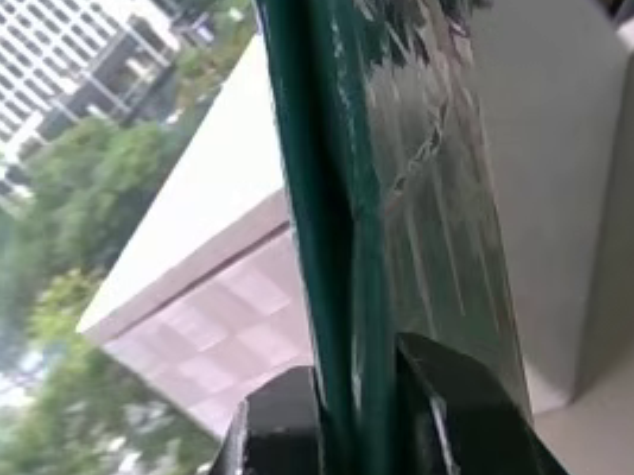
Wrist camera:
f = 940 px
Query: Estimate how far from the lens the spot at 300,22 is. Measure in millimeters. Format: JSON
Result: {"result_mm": 74}
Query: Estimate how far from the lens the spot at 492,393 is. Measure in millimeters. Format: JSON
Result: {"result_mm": 74}
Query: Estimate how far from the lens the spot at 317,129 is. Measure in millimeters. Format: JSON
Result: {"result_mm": 73}
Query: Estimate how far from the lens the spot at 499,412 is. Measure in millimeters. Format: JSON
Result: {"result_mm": 71}
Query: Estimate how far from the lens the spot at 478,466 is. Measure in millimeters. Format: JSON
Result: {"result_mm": 66}
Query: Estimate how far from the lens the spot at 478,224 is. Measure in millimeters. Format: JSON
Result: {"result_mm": 169}
